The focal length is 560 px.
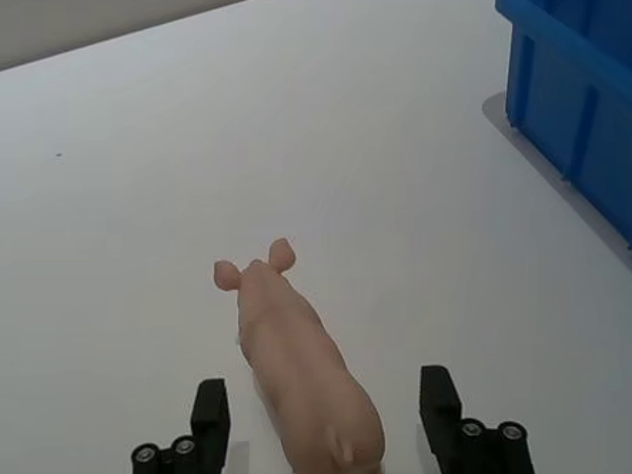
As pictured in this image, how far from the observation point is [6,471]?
0.638 feet

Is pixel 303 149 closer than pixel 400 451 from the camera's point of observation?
No

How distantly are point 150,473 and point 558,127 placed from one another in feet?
0.709

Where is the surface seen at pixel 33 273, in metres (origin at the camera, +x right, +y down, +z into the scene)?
(-0.128, 0.016, 0.251)

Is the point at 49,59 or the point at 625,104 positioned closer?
the point at 625,104

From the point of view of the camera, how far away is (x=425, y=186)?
0.273 meters

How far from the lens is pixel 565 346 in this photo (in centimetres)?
21.7

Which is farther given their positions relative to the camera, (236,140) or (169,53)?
(169,53)

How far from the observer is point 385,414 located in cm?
20.1

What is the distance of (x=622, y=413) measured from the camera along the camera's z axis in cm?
20.0

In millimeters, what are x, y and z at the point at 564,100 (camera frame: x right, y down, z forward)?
(107, -59, 241)

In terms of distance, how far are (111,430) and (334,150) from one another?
0.168 metres

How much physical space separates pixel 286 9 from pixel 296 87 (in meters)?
0.102

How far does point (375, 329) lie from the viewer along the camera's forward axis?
22.3 centimetres

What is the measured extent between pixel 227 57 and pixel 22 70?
0.145 m

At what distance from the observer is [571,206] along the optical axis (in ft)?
0.852

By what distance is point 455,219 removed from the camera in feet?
0.852
